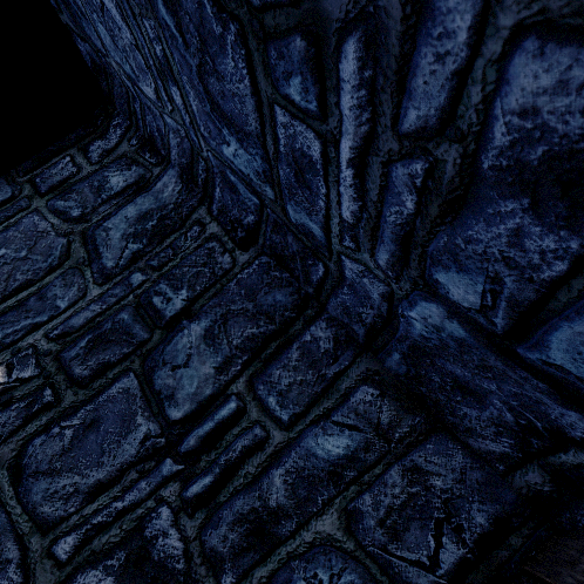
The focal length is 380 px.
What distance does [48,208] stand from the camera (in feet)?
10.5

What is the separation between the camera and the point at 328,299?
92.1 inches

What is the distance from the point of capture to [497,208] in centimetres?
98

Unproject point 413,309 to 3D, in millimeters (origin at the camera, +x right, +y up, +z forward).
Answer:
(537, -72, 1722)

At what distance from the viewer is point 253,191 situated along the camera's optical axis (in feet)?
7.71

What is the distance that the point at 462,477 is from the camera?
6.55ft

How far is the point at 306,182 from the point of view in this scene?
1698 mm

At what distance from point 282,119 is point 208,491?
6.47 ft

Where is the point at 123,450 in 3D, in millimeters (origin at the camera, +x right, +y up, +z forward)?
(-1026, -959, 2260)

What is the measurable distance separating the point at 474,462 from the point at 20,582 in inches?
97.9

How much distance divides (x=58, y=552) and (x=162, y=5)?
9.41ft

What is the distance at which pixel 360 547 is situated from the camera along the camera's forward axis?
196 cm

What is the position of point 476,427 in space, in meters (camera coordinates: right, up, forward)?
(0.89, -0.65, 1.91)

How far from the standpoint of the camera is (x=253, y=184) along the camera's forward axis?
2.26m

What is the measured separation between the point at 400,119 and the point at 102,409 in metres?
2.38

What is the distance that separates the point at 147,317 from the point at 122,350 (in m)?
0.27

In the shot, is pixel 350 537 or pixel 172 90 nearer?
pixel 350 537

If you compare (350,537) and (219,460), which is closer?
(350,537)

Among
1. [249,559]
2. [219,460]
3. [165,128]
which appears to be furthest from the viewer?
[165,128]

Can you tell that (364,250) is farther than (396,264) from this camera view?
Yes

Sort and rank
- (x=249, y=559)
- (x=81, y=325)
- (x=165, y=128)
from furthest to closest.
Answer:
1. (x=165, y=128)
2. (x=81, y=325)
3. (x=249, y=559)

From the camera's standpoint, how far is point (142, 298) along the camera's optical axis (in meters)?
2.71

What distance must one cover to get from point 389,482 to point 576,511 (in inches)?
30.7
